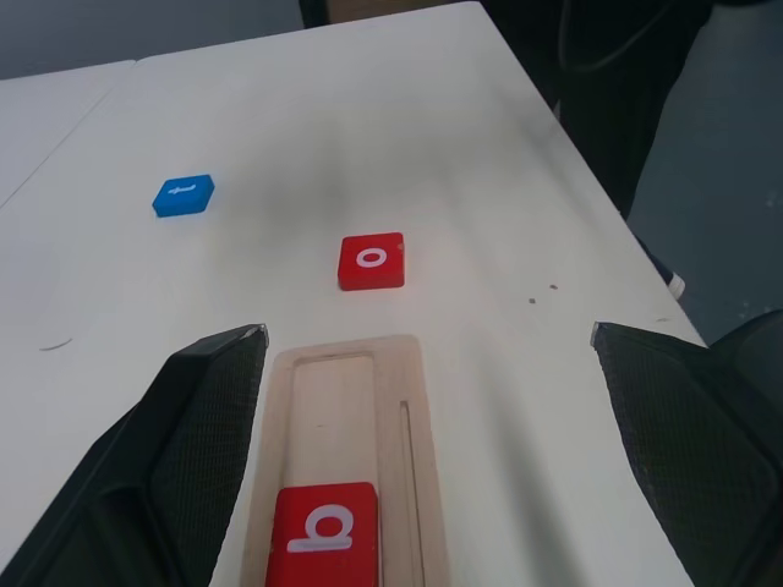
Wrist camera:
Suppose the blue block seen at (x=180, y=196) is centered in the frame; which way should the camera turn to center the red block seen at (x=371, y=257) instead, left or right?
Right.
To decrease the gap between the red block seen at (x=371, y=257) and the blue block seen at (x=180, y=196) by moving only the red block seen at (x=371, y=257), do I sweep it left or right in the image?
Left.
